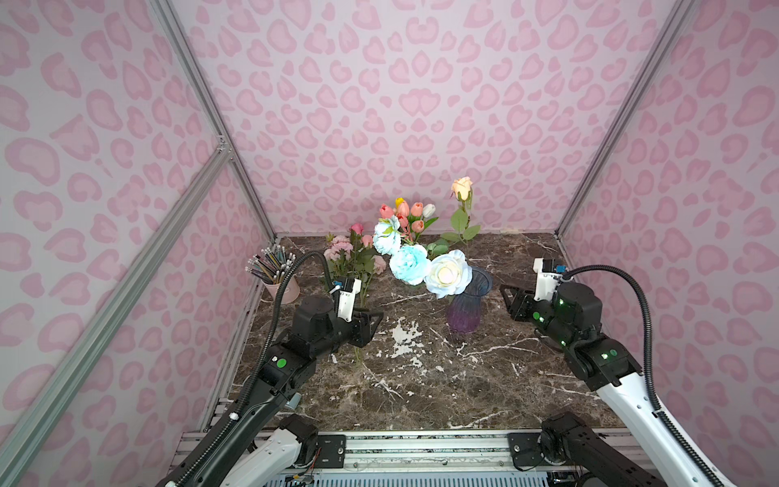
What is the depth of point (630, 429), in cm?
46.6
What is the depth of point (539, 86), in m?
0.858
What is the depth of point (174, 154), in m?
0.764
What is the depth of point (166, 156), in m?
0.746
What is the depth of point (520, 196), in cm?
114.8
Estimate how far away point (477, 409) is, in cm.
81.7
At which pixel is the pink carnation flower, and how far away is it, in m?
(341, 242), 1.079 m
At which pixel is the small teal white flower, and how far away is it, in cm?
(387, 236), 52.4 cm
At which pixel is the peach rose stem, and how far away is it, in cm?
(461, 188), 73.9 cm
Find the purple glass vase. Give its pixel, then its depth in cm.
(465, 323), 95.7 cm
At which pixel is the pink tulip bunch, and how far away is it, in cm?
(413, 220), 83.3 cm
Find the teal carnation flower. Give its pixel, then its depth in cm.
(410, 262), 55.4 cm
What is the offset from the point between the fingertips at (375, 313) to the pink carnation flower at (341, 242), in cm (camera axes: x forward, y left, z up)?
35.2, 14.9, 18.8
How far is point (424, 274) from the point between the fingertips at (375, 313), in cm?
21.4
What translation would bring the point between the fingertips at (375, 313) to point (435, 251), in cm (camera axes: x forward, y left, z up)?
-12.0, -12.9, 14.6
